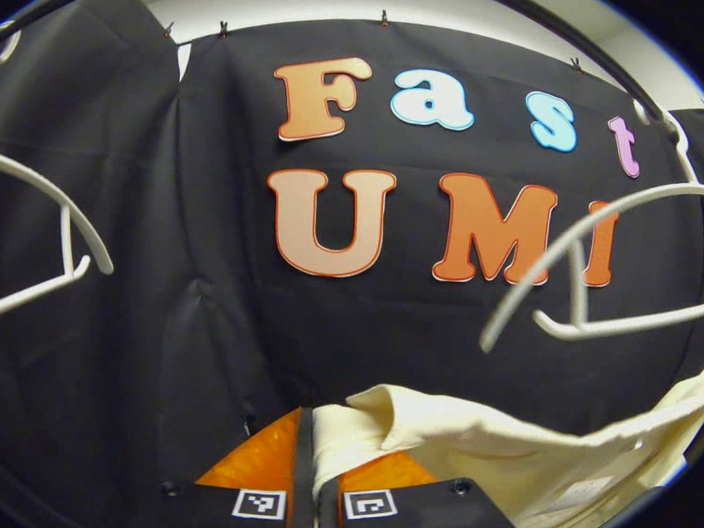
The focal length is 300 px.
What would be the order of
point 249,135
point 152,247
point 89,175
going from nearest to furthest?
point 89,175
point 152,247
point 249,135

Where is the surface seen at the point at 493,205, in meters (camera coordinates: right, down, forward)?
(0.359, -0.166, 0.678)

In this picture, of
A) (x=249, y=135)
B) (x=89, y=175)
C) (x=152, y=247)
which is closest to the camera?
(x=89, y=175)

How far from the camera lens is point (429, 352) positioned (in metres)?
0.758

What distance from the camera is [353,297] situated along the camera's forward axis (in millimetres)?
773

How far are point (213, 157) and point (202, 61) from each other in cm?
46.4

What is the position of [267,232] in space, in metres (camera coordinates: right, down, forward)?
(-0.231, -0.099, 0.790)

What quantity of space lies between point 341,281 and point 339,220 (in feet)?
0.582

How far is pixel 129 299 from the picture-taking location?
538 millimetres

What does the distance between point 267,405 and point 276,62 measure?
4.214 ft

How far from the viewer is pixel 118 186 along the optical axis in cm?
51.3

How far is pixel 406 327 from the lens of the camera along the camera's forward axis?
2.495 ft

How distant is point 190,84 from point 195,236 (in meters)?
0.604

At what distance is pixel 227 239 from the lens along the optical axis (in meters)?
0.801

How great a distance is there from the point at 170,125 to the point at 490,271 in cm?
101.1

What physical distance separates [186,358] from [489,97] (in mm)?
1175

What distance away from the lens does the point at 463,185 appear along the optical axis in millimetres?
682

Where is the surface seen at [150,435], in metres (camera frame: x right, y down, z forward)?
(-0.478, 0.479, 0.487)

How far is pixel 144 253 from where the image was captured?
60.1 centimetres

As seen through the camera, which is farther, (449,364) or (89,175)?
(449,364)

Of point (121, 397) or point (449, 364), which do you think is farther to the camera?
point (449, 364)

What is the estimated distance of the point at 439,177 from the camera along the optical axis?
27.32 inches
